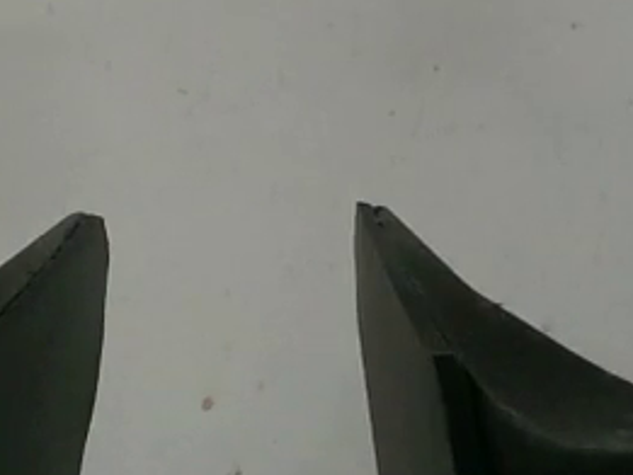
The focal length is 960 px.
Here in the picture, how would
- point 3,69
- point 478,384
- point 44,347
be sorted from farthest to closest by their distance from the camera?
point 3,69, point 44,347, point 478,384

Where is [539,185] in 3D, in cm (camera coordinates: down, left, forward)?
(-1.6, -6.7, 29.3)

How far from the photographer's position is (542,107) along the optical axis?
292 mm

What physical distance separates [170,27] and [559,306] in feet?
0.57

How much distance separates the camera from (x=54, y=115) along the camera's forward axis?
0.39 m

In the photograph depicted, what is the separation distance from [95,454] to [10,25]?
0.18 m

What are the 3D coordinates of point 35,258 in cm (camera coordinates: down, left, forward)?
(0.3, 3.6, 12.2)

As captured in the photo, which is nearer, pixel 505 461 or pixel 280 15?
pixel 505 461

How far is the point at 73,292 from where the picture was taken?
125 mm

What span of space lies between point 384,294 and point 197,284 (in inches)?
9.57

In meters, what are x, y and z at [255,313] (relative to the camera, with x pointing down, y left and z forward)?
(0.026, 0.022, 0.345)

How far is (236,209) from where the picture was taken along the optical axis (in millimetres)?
347

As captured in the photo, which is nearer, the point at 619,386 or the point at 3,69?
the point at 619,386

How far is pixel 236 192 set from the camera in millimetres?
347

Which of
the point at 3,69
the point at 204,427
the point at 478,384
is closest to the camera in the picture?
the point at 478,384

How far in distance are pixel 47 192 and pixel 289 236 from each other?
0.385 ft

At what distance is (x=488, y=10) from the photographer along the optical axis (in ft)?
0.98

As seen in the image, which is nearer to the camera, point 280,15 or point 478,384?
point 478,384

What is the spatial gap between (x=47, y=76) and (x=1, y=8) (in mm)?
43

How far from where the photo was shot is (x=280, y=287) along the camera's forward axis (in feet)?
1.11

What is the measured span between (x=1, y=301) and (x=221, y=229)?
9.72 inches

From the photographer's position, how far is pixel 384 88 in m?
0.32

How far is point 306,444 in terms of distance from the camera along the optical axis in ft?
1.10
